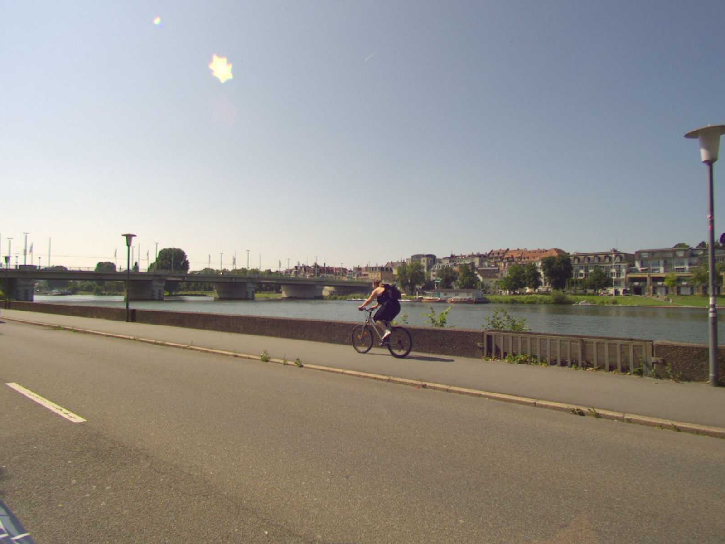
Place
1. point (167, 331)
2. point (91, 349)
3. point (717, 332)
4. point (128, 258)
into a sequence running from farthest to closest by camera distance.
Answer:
point (128, 258) > point (167, 331) > point (91, 349) > point (717, 332)

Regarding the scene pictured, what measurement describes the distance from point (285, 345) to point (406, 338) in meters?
4.28

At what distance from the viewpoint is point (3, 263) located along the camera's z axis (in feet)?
109

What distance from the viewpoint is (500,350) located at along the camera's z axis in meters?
9.59

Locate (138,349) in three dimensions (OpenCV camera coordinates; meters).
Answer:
(-6.45, 2.16, 12.74)

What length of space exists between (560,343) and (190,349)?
8859 millimetres

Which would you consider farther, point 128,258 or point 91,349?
point 128,258

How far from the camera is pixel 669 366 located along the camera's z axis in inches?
302

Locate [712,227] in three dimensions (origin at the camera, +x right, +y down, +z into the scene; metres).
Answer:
(5.43, -0.68, 7.28)

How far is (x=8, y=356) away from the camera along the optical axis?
10.3 meters

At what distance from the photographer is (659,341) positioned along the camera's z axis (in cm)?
779

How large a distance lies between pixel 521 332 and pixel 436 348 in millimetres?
2407

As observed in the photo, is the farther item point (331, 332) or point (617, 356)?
point (331, 332)

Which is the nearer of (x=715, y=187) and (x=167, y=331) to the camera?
(x=715, y=187)

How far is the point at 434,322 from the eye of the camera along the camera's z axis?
11.4m

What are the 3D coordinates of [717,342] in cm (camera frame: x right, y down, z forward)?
(543, 105, 716)

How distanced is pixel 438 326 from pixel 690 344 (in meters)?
4.99

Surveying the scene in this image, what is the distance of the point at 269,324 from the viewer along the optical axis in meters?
14.0

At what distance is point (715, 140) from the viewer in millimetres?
7280

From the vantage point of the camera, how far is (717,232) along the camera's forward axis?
7.26 metres

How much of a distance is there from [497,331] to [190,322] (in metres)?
11.9

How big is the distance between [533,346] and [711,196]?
3.74 metres

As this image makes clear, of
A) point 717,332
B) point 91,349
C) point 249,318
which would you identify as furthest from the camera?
point 249,318
